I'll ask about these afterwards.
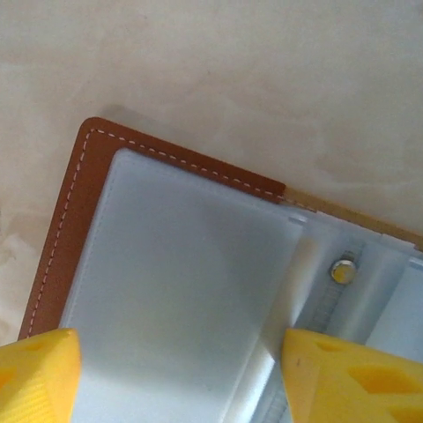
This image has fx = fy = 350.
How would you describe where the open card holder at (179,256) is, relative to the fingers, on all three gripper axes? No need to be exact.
left: 1 mm, up: 23 mm, forward: 10 mm
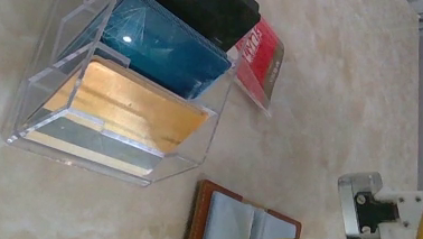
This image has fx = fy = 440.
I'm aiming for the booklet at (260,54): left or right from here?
right
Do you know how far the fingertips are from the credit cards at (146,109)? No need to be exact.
148 mm
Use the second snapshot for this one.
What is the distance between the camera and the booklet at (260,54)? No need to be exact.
395 mm
